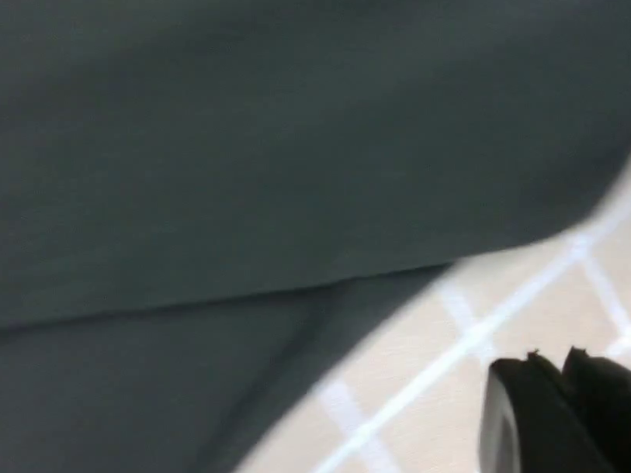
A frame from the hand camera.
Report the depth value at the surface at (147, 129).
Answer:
17.9cm.
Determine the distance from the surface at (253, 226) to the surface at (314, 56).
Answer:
4.9cm.
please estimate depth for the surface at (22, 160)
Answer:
17.0cm.
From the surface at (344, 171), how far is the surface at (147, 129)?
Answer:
5.5cm.
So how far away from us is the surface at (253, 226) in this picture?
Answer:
18.8cm.
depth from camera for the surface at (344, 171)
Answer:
19.5cm.
